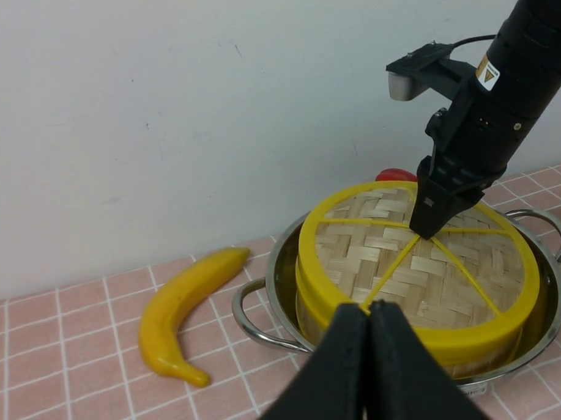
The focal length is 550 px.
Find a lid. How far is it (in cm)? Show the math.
Pixel: (458, 278)
Opposite edges: (299, 236), (535, 300)
Span in pixels = √((535 − 299)² + (300 − 236)²) = 245 px
Physical span ≈ 21.1 cm
Distance = focal length × physical span ÷ span in pixels = 550 × 21.1 ÷ 245 = 47.4 cm
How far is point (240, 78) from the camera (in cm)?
55.2
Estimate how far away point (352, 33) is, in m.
0.579
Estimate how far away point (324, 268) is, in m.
0.474
